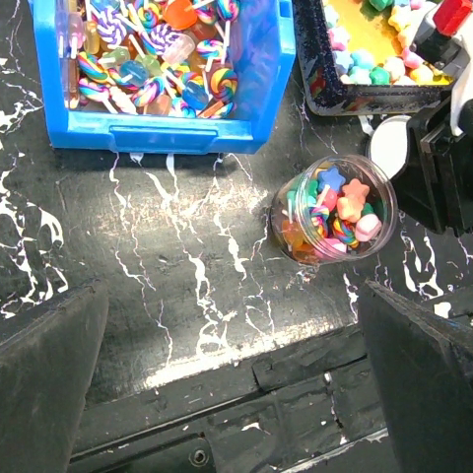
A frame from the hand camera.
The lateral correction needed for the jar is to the right.
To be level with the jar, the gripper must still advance 5.1 in.
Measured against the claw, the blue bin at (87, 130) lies left.
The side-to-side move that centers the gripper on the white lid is 5.9 in right.
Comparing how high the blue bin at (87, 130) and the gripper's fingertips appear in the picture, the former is higher.
